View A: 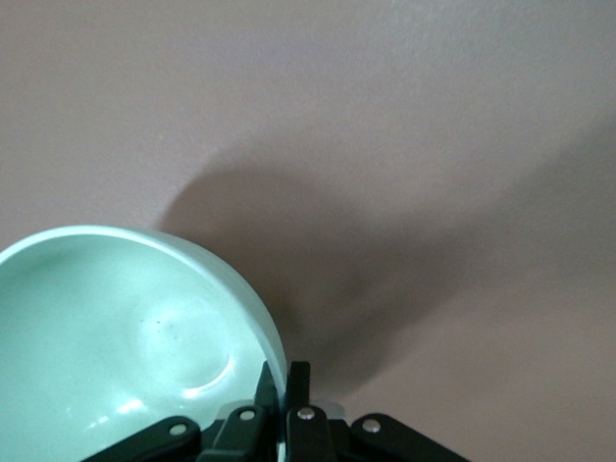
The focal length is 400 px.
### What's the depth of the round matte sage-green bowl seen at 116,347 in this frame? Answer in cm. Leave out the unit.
18.5

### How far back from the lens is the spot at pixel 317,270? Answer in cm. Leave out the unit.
19.5

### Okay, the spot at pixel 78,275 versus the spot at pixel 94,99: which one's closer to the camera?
spot at pixel 78,275

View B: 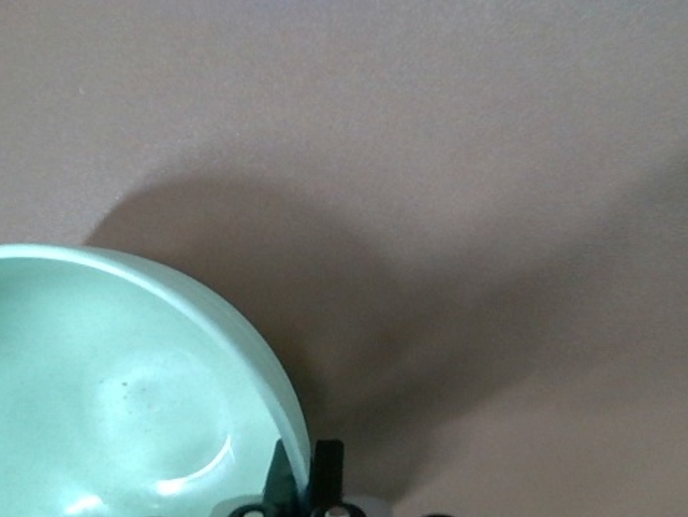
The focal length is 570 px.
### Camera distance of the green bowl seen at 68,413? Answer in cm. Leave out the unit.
18.5

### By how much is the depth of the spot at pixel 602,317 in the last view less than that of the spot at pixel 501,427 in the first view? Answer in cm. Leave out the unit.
3.1

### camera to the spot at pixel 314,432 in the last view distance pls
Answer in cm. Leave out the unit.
19.1

